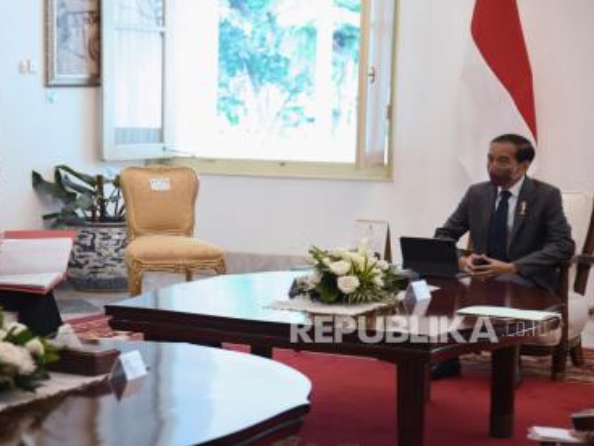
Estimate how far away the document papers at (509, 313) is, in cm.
445.7
